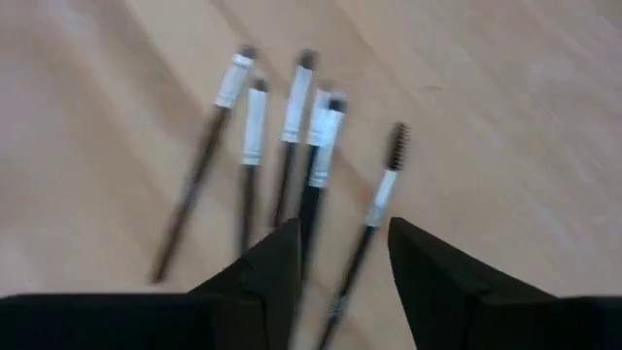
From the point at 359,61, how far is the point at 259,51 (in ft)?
0.178

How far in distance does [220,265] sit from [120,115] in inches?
4.19

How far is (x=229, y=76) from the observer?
17.3cm

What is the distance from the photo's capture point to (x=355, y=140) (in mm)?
161

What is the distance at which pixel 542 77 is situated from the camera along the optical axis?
0.148m

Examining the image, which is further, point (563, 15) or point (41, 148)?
point (41, 148)

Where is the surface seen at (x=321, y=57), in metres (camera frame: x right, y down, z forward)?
(0.005, -0.063, 0.166)

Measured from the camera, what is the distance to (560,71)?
147mm

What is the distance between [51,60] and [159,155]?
0.097 meters

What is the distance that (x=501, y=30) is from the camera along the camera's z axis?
5.99 inches

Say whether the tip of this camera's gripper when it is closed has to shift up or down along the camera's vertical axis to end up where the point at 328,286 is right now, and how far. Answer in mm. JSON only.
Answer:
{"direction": "down", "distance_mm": 37}

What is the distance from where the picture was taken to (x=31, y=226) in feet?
0.621

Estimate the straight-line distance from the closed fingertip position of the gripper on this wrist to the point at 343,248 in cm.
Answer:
5.3

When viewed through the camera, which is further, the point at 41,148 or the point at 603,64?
the point at 41,148

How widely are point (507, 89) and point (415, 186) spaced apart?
64 millimetres

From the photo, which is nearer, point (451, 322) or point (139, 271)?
point (451, 322)

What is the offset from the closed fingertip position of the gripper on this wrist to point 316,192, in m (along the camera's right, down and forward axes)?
(-0.008, -0.011, 0.053)

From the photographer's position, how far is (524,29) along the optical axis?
0.494 ft

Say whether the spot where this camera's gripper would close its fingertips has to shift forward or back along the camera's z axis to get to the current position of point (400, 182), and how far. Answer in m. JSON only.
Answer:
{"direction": "forward", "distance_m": 0.047}

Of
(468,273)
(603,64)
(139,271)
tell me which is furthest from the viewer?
(139,271)

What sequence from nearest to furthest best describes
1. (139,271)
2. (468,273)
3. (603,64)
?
(468,273) < (603,64) < (139,271)

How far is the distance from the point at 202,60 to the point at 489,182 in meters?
0.164

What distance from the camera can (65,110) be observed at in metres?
0.189

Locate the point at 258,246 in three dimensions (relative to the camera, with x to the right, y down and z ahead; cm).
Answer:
(-1.4, 1.8, 8.0)

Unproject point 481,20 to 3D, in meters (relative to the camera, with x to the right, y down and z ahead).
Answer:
(0.084, -0.077, 0.154)

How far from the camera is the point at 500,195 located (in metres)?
0.149

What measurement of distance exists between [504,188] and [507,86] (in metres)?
0.049
